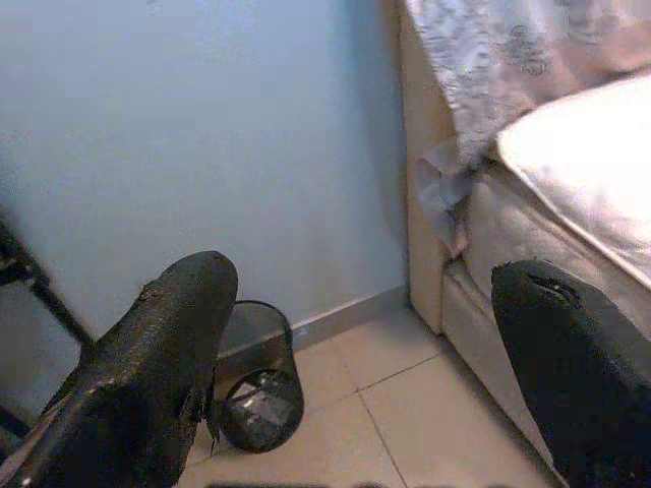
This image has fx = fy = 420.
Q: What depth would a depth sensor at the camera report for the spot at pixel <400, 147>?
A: Approx. 809 millimeters
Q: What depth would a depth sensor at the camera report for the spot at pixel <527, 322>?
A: Approx. 83 millimeters
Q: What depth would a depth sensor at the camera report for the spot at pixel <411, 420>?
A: Approx. 845 millimeters
